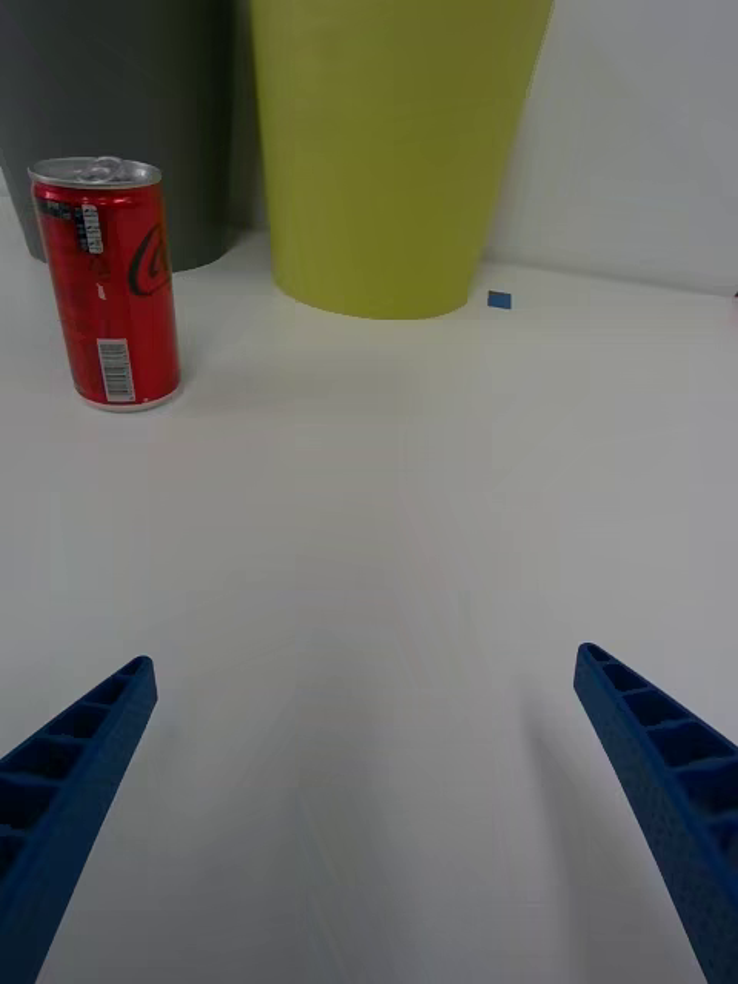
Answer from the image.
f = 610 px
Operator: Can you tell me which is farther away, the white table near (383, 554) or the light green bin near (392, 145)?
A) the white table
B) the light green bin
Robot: B
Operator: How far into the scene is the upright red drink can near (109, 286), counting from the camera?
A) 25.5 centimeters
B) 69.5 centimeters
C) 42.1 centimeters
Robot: A
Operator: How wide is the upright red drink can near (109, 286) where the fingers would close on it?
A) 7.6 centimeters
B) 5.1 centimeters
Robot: B
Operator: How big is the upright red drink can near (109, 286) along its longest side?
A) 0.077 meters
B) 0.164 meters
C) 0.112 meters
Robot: C
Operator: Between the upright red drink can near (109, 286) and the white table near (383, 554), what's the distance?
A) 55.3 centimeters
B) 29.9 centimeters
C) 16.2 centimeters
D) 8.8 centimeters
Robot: C
